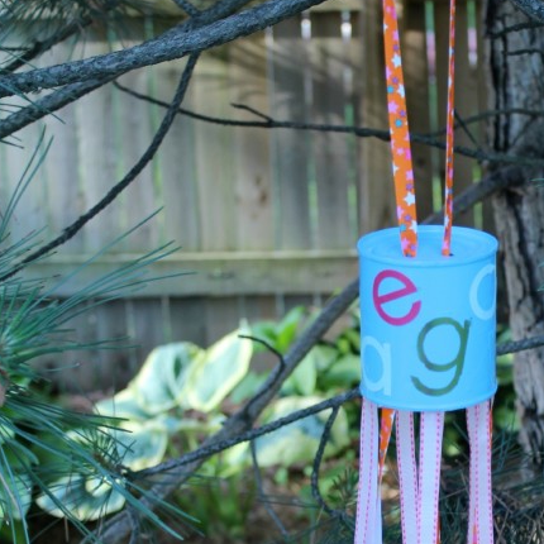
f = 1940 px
> Length of the straight line joining the blue tin can at (429, 320) and pixel (531, 389)? Round it.
3 feet
> Compute the depth of pixel (382, 356) in camera coordinates. Round it.
I'd say 4 feet.
> Judge whether the blue tin can lies more than 3 feet away from the camera. (yes/no)
Yes
> Camera distance of pixel (531, 389)? Round it.
It's roughly 7 feet from the lens.
> What is the distance between the camera and pixel (408, 367)? Round it.
The depth is 4 feet.
> From the camera, how far is pixel (402, 297)? Round it.
I'd estimate 4 feet.
